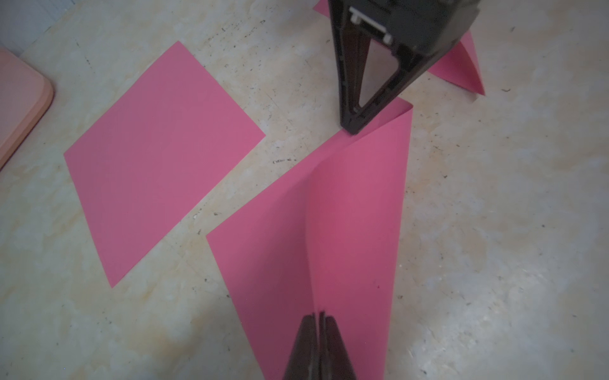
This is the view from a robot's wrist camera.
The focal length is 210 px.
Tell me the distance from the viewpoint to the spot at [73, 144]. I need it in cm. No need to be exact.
24 centimetres
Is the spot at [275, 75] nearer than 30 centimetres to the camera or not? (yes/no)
yes
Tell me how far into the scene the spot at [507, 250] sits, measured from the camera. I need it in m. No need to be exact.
0.13 metres
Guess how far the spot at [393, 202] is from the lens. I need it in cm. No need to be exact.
14 centimetres
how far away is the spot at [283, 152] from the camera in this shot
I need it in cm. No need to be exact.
17 centimetres
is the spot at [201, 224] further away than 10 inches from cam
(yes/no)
no
